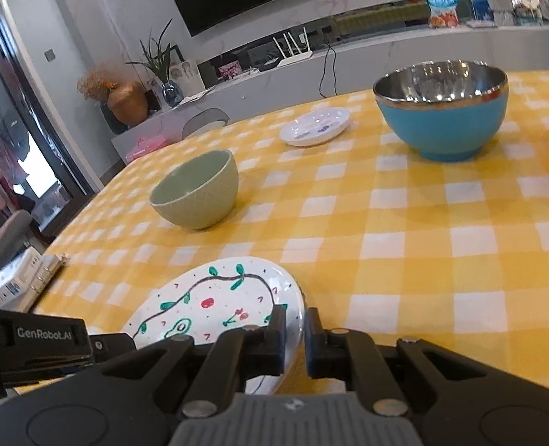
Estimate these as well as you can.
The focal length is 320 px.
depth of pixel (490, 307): 14.5 cm
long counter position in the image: (388, 42)
